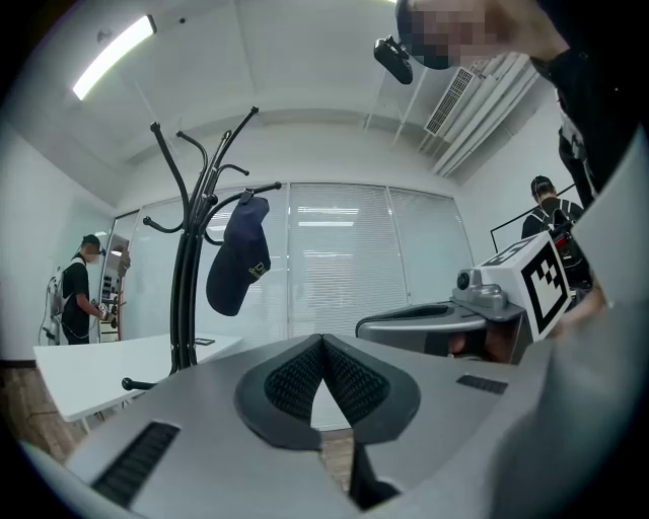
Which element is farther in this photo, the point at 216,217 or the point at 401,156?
the point at 401,156

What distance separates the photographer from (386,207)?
1.563 meters

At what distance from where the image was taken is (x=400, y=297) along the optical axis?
1358mm

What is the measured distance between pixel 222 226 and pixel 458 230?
2.759 metres

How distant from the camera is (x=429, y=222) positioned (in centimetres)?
155.8

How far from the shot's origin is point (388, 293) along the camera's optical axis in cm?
136.1

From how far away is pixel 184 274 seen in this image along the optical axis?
243mm

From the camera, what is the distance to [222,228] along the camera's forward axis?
1.379m

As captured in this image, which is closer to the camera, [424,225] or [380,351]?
[380,351]

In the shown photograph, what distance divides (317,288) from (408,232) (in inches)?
43.76

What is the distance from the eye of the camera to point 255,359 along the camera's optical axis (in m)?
0.067

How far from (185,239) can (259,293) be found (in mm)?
1123

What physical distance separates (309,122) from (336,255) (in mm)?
2048

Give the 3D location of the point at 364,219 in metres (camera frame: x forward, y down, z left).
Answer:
(1.514, -0.404, -0.414)

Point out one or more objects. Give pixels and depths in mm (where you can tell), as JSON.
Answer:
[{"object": "cap", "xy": [236, 269]}, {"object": "rack", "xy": [187, 295], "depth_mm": 242}]

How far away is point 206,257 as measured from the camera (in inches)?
50.65

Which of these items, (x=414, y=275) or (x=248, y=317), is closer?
(x=248, y=317)

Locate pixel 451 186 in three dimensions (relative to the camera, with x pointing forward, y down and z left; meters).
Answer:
(1.729, -1.064, -1.861)
